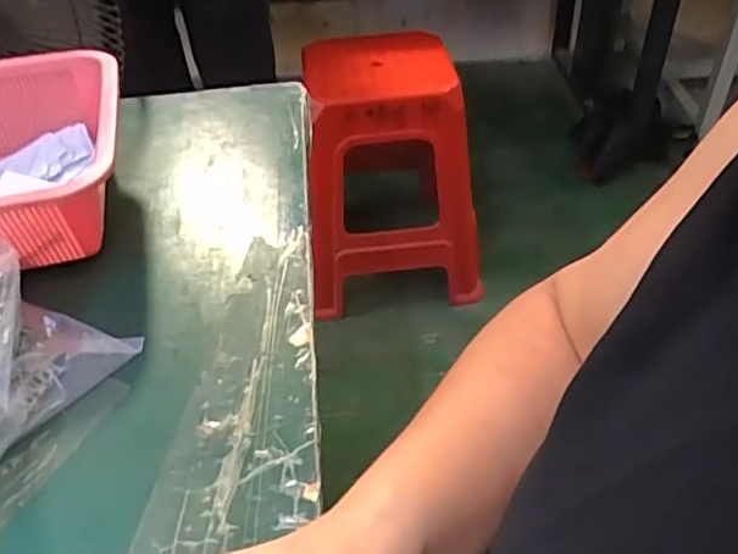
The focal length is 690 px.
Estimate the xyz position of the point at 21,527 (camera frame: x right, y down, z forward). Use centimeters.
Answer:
(-17.9, 12.9, 35.8)

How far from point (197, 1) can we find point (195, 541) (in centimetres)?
85.3

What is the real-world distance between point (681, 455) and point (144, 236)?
44.0 centimetres

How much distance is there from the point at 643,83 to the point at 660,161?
0.715 ft

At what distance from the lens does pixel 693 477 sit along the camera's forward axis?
0.616 feet

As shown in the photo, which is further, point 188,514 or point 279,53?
point 279,53

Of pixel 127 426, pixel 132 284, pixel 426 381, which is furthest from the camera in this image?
pixel 426 381

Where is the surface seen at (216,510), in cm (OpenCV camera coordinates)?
(-7.8, 12.0, 35.6)

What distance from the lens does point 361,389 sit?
4.375 ft

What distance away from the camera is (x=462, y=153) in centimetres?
136.6

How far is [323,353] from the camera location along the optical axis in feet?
4.568

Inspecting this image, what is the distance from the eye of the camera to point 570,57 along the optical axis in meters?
2.635

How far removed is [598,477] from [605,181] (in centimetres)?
177.6

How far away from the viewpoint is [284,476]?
0.371 m

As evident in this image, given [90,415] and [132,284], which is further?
[132,284]

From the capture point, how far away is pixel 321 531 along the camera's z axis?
0.836ft

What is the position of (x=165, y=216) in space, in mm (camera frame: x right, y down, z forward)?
(-161, -48, 547)

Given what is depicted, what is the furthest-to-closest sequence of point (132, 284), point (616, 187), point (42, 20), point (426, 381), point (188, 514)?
point (616, 187) > point (426, 381) > point (42, 20) > point (132, 284) > point (188, 514)

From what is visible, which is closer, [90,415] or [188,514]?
[188,514]

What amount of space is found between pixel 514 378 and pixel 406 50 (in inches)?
45.90

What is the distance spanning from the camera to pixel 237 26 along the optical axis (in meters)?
1.072

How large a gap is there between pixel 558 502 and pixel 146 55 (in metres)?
1.137

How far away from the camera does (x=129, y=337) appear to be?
0.448 m
